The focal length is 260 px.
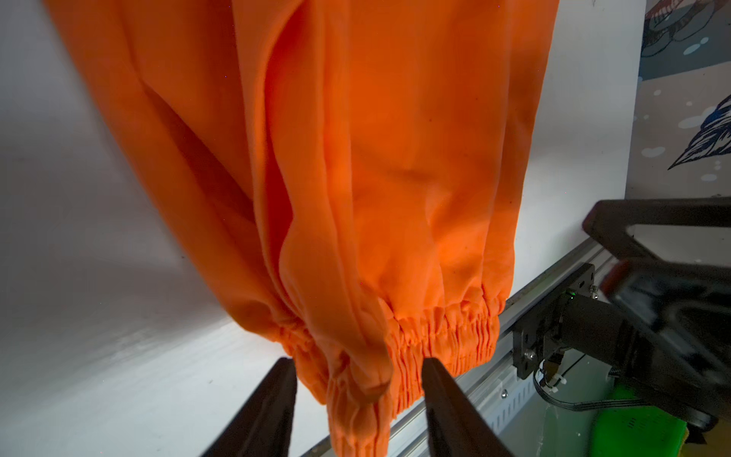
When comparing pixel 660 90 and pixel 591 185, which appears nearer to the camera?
pixel 591 185

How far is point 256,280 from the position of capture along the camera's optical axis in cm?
11.3

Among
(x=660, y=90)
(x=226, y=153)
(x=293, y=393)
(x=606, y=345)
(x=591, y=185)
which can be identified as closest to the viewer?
(x=293, y=393)

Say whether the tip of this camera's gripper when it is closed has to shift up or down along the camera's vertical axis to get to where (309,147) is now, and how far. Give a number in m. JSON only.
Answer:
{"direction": "up", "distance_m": 0.076}

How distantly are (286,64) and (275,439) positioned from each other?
0.112 meters

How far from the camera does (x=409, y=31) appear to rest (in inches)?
5.44

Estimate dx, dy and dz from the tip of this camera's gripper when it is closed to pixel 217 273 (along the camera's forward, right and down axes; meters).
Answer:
(0.012, -0.061, -0.031)

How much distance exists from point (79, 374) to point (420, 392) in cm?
17.0

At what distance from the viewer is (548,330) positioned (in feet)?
0.998

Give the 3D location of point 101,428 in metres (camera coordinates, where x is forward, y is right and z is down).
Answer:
(0.107, -0.109, 0.080)

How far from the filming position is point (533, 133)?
0.816 feet

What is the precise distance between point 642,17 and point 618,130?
145mm

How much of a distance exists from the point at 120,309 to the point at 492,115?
0.724ft

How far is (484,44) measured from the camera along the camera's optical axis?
0.529ft

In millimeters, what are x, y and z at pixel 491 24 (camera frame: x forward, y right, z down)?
(160, 81, -117)

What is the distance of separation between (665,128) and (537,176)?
1.207 feet

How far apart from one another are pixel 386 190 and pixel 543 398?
0.383 metres

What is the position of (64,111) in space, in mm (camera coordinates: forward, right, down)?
(87, -102, -36)

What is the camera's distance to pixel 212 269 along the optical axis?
0.352 ft

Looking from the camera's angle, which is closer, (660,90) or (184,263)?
(184,263)

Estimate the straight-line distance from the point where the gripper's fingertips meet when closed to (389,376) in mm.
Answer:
16

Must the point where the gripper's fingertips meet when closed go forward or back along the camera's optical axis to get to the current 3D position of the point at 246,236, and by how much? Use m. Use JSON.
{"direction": "forward", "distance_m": 0.020}

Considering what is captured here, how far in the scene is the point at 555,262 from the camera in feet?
1.046

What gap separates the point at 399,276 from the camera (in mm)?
149

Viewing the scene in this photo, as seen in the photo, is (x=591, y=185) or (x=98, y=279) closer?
(x=98, y=279)

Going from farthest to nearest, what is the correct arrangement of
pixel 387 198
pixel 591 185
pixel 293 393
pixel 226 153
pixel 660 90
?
pixel 660 90, pixel 591 185, pixel 387 198, pixel 226 153, pixel 293 393

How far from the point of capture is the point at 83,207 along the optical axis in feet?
0.307
